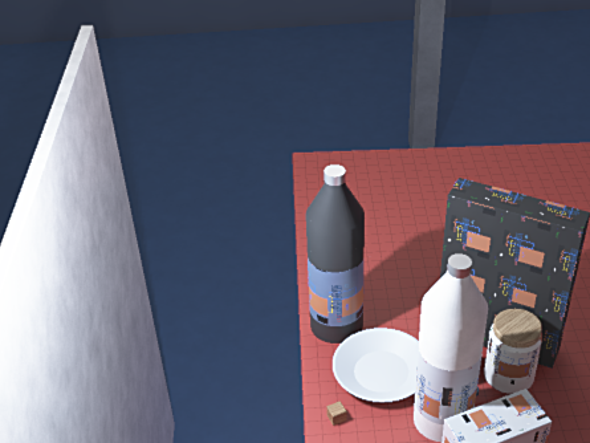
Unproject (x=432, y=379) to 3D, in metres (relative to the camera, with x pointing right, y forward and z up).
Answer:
(0.188, 1.155, -0.217)

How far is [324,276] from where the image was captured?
1307mm

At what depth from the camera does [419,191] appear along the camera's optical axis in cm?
171.0

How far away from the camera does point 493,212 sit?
120.6 centimetres

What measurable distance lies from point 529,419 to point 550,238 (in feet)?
0.84

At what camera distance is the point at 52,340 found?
4.240ft

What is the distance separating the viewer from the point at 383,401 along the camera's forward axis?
4.148ft

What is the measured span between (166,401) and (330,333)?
101.5cm

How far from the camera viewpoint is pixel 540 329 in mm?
1234

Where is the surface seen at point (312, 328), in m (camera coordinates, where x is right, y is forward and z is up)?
(0.028, 1.408, -0.175)

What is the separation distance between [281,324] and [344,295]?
4.475ft

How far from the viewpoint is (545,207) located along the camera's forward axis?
119.6cm

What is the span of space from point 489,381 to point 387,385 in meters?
0.16

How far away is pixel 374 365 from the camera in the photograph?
1345mm

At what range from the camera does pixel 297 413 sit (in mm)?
2393

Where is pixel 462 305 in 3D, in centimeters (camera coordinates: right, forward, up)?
(21.2, 107.6, -10.8)
